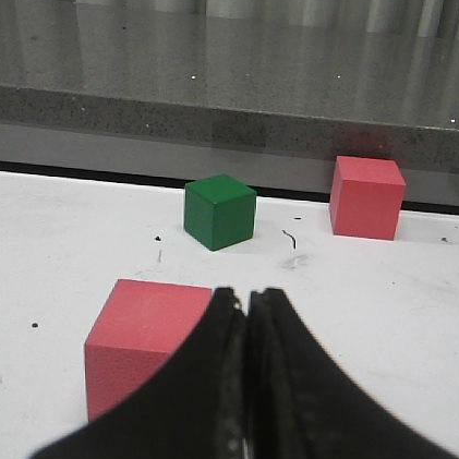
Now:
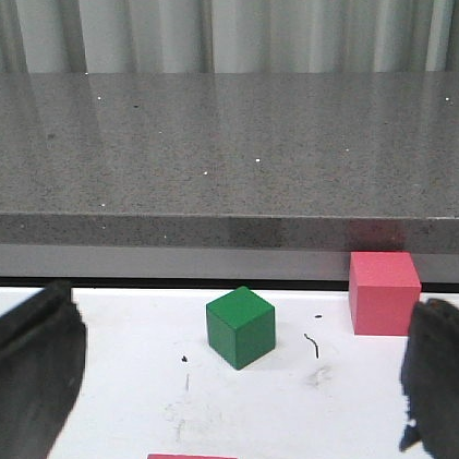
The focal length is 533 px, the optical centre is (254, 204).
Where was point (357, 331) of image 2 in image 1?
[336, 232]
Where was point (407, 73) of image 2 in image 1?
[399, 35]
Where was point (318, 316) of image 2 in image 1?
[298, 218]
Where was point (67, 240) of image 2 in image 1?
[42, 120]
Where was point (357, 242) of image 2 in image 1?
[343, 148]
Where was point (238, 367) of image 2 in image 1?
[213, 249]
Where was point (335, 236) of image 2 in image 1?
[322, 139]
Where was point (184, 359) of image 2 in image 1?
[158, 238]
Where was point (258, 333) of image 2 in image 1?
[238, 215]
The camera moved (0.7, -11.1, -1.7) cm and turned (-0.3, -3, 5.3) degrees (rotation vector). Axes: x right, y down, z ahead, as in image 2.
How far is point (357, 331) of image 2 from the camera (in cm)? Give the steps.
Same point in image 1: (336, 232)
Lens distortion: small
Without the rotation = (336, 232) rotated by (0.3, 3, -5.3) degrees = (367, 220)
Parallax in y = 220 - 331 = -111 px
Pixels from centre = 220 - 204 = 16 px
Depth = (focal length * move down - pixels from centre * move ahead) / parallax = (533 * (-11.1) - 16 * (-1.7)) / (-111) = (-5916.3 - (-27.2)) / (-111) = -5889.1 / (-111) = 53.1 cm
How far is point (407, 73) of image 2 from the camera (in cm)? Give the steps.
Same point in image 1: (399, 35)
Lens distortion: small
Without the rotation = (399, 35) rotated by (0.3, 3, -5.3) degrees = (413, 15)
Parallax in y = 15 - 73 = -58 px
Pixels from centre = 15 - 204 = -189 px
Depth = (focal length * move down - pixels from centre * move ahead) / parallax = (533 * (-11.1) - (-189) * (-1.7)) / (-58) = (-5916.3 - 321.3) / (-58) = -6237.6 / (-58) = 107.5 cm
